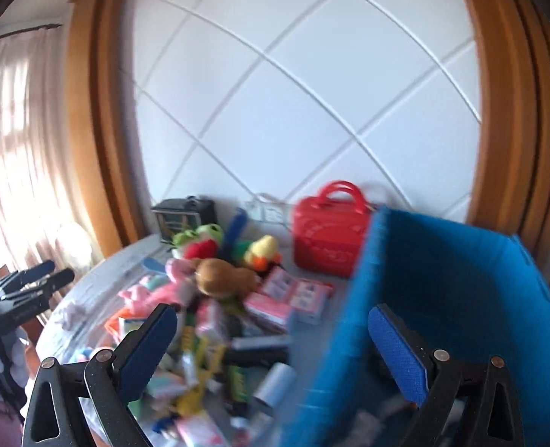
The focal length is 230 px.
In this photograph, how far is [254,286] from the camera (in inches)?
24.19

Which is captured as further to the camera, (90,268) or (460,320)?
(90,268)

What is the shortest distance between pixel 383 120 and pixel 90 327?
3.743 feet

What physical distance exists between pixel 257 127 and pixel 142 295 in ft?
2.131

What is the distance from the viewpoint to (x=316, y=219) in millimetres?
672

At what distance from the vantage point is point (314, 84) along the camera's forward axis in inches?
25.34

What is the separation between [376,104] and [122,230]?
1275 mm

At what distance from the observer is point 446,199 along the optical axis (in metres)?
0.654

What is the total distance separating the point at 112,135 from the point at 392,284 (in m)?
1.238

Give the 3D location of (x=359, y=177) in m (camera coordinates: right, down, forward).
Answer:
(0.283, -0.158, 0.735)

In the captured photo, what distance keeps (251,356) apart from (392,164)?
27.28 inches

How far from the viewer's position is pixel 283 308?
0.518m

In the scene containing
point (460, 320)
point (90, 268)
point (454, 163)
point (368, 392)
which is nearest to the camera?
point (368, 392)

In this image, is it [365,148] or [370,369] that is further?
[365,148]

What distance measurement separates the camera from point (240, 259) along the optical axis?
0.693 metres

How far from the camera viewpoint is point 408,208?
72.0 centimetres

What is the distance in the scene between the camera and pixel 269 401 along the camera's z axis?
0.350 m

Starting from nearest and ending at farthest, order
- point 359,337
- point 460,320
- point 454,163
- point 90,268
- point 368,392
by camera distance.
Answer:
point 359,337
point 368,392
point 460,320
point 454,163
point 90,268

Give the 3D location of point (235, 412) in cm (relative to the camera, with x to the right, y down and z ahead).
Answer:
(-7.5, 35.4, 32.9)

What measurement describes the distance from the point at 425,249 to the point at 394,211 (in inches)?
4.91

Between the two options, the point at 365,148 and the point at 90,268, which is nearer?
the point at 365,148

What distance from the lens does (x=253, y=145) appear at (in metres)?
0.797

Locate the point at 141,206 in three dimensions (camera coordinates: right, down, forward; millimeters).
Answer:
(-697, -99, 1071)
